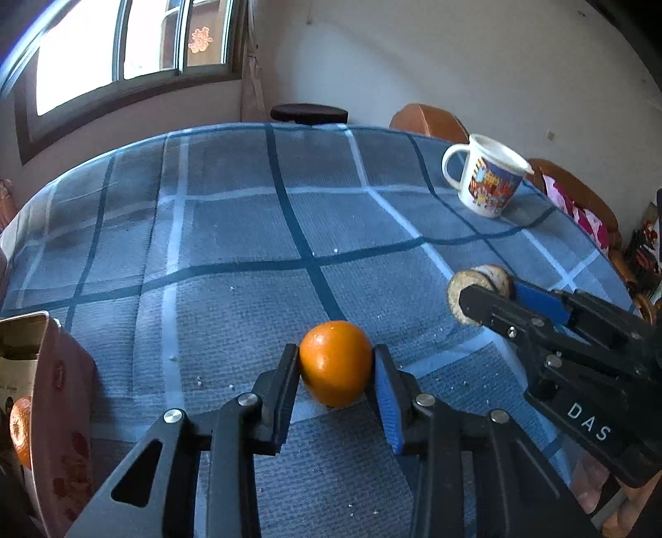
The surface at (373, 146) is 40 mm above the tabletop.
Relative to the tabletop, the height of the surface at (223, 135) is 52 mm.
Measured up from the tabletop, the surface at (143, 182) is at 27 mm.
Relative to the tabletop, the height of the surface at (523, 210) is 24 mm.
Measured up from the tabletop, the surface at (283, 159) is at 25 mm.
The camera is 128 mm above the tabletop.
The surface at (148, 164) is 40 mm above the tabletop.
